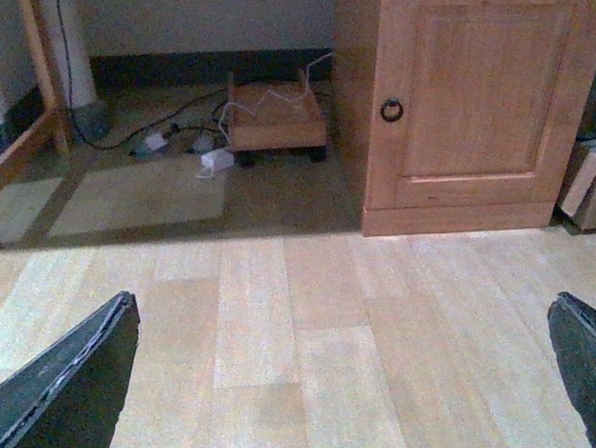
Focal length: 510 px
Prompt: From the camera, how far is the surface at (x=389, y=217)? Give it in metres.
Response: 1.054 m

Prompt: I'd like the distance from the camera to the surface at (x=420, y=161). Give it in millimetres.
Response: 990 mm

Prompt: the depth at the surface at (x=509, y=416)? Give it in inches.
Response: 27.7 in

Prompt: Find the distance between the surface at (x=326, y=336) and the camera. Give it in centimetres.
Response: 83.1 cm

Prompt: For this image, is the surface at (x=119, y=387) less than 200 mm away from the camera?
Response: Yep

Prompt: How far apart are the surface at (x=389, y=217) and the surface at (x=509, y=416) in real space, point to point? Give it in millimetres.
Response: 459 mm

